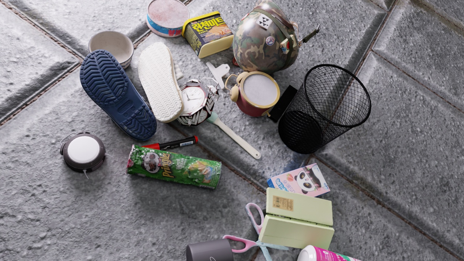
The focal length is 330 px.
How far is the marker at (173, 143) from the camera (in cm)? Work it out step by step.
Edges: (142, 147), (197, 136)
Actual size across the view ≈ 14.3 cm
Size in the image = √((197 - 142)² + (147 - 136)²) = 56 px
Distance from the camera = focal length × actual size / size in the image = 330 × 14.3 / 56 = 84.3 cm
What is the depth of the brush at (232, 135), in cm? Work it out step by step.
Edges: (210, 116), (260, 155)
Actual size across the view ≈ 17.9 cm
Size in the image = √((260 - 210)² + (155 - 116)²) = 63 px
Distance from the camera = focal length × actual size / size in the image = 330 × 17.9 / 63 = 93.8 cm
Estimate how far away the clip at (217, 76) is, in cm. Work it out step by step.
Edges: (207, 61), (223, 88)
Actual size across the view ≈ 9.3 cm
Size in the image = √((223 - 207)² + (88 - 61)²) = 31 px
Distance from the camera = focal length × actual size / size in the image = 330 × 9.3 / 31 = 99.0 cm
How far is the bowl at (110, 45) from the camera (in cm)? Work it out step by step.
Edges: (90, 38), (132, 58)
Actual size across the view ≈ 12.5 cm
Size in the image = √((132 - 90)² + (58 - 38)²) = 47 px
Distance from the camera = focal length × actual size / size in the image = 330 × 12.5 / 47 = 87.8 cm
